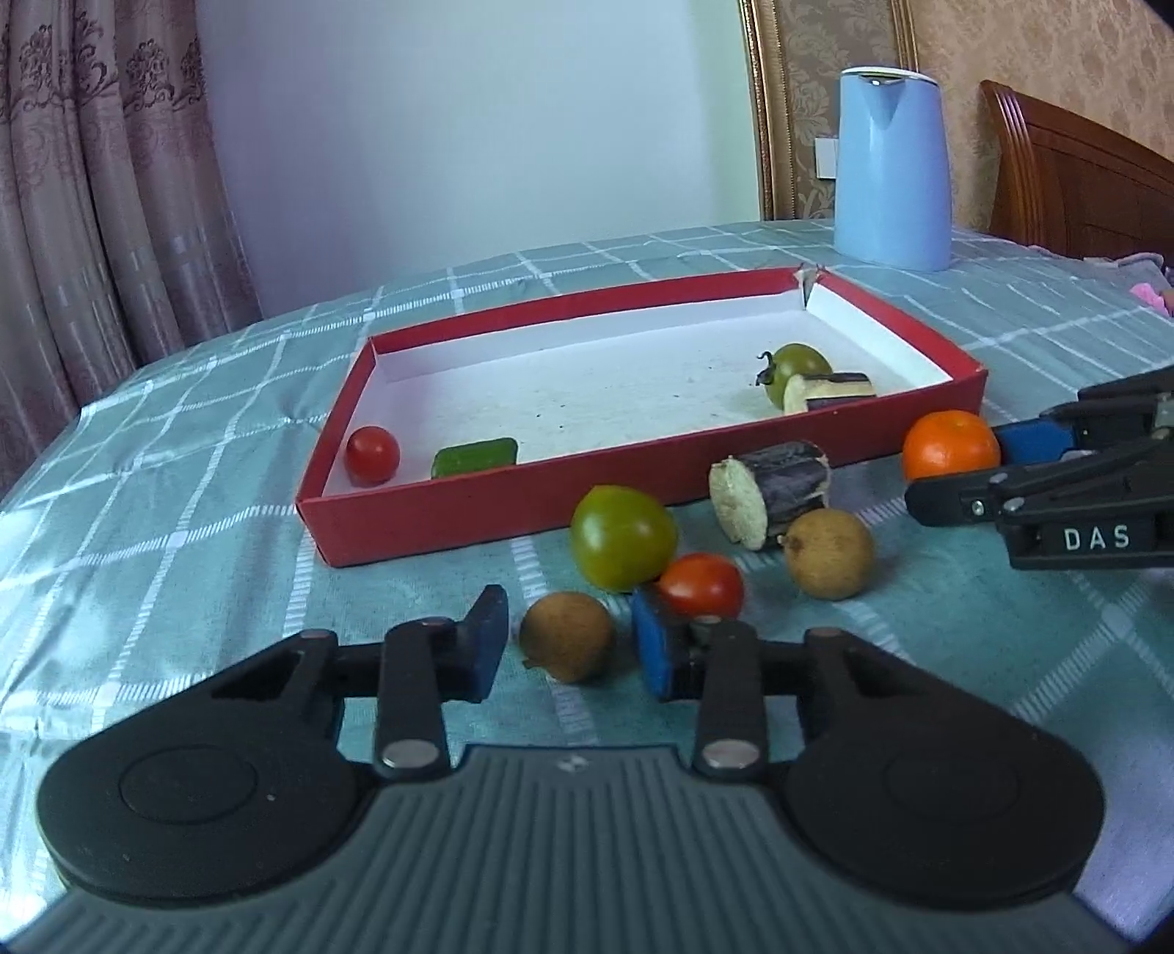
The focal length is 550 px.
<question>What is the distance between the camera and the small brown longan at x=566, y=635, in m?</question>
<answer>0.14 metres</answer>
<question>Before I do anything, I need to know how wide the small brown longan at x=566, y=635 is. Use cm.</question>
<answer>3 centimetres</answer>
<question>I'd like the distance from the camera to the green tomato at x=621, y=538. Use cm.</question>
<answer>17 centimetres</answer>
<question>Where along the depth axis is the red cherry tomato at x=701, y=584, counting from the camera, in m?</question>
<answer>0.15 metres</answer>
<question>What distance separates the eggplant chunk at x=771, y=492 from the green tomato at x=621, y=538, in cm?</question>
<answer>5 centimetres</answer>
